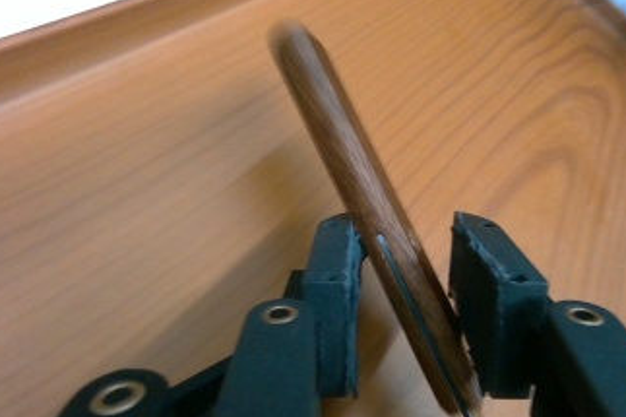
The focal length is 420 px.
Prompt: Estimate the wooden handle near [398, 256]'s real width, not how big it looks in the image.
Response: ~1.0 cm

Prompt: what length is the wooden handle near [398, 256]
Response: ~8.8 cm

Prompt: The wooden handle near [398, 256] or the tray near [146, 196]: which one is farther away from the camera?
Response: the tray

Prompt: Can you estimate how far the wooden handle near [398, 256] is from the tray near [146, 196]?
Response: ~6.8 cm

